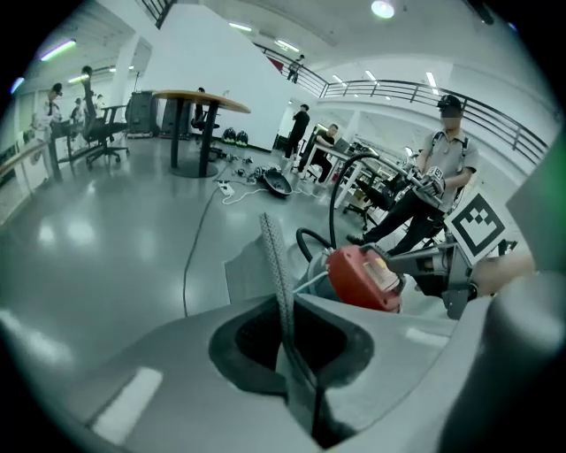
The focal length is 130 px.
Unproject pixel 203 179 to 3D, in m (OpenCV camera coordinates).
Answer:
(-0.766, -0.465, 1.143)

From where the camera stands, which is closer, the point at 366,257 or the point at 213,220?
the point at 366,257

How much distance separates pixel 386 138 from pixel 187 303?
19.545 feet

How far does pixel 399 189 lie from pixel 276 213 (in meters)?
1.559

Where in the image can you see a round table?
[199, 101]

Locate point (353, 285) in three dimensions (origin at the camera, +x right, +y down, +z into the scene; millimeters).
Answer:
(134, 111, 225)

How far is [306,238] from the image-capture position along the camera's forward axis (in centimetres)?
101.2

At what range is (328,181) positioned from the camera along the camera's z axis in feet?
8.985

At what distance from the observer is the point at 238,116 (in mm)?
2743

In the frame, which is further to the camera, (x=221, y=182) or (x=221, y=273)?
(x=221, y=182)

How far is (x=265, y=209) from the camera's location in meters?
1.118

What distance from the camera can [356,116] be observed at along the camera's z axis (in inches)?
110.50

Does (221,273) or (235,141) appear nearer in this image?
(221,273)

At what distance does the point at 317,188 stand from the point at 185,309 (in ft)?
7.963

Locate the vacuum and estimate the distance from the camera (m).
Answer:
[364,275], 0.230 m

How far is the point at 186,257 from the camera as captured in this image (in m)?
0.535

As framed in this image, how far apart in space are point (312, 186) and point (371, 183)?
105.9cm

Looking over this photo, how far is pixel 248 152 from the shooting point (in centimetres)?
276.7

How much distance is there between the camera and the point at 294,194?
1654 mm
